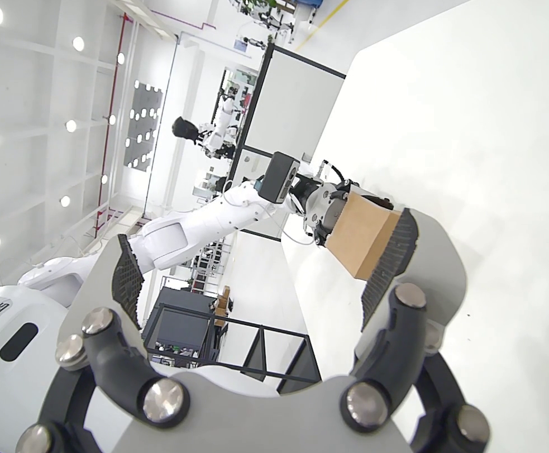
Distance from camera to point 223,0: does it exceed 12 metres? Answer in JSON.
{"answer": false}

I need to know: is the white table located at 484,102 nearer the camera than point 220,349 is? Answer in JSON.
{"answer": true}

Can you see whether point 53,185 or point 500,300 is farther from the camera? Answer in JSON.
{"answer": "point 53,185"}

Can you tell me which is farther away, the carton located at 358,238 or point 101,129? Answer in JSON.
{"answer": "point 101,129"}

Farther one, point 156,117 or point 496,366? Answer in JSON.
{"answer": "point 156,117"}

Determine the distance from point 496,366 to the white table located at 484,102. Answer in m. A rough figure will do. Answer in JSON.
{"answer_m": 0.3}

